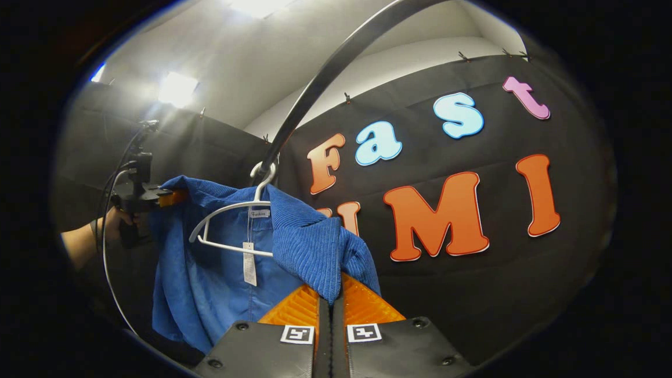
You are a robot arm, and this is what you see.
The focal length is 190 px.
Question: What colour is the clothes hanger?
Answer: White

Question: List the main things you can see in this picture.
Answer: A garment on a hanger, a curved black bar, gripper jaws with square markers, another device at the left with part of an arm, a dark curtain with large letters, and ceiling lights.

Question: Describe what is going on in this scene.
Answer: Seen through a fisheye lens, a blue garment with a tag hangs on a hanger from a curved black bar. A gripper with orange fingers reaches towards it from the bottom of the view, while another device is at its left side near a person's arm. Behind them is a dark curtain decorated with large colourful letters, under a lit ceiling.

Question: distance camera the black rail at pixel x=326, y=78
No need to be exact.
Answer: About 0.15 m.

